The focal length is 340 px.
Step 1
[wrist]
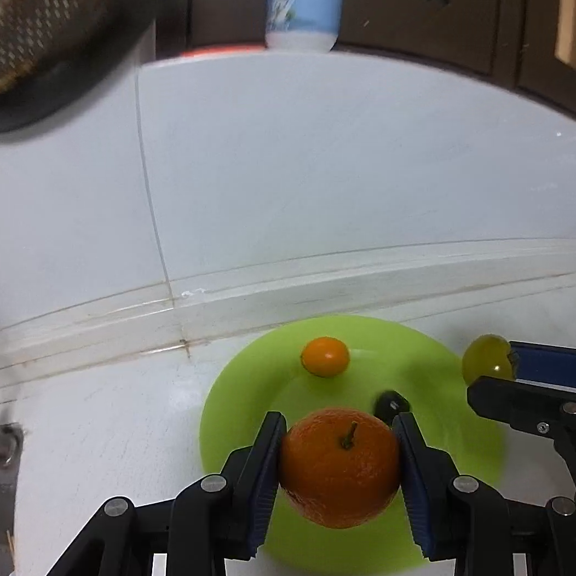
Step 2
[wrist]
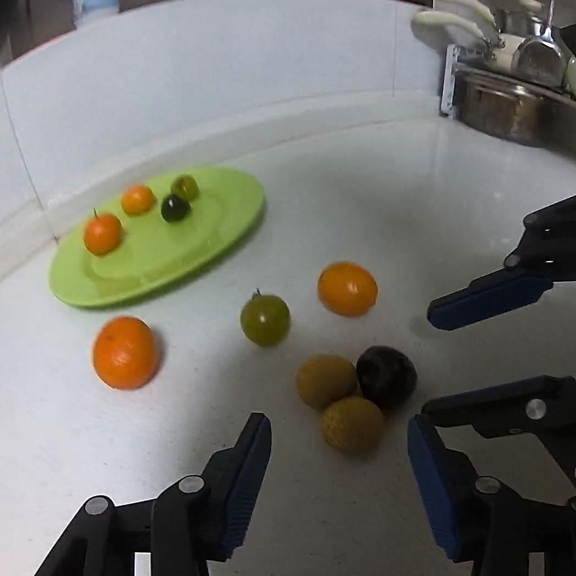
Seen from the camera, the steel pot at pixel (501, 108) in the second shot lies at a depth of 17.5 in.
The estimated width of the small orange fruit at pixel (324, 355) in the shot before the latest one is 1.5 in.
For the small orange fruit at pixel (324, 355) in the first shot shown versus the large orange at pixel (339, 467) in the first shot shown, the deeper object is the small orange fruit.
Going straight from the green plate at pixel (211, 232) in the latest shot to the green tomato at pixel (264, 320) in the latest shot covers 5.2 in.
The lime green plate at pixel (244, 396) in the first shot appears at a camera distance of 9.5 in.
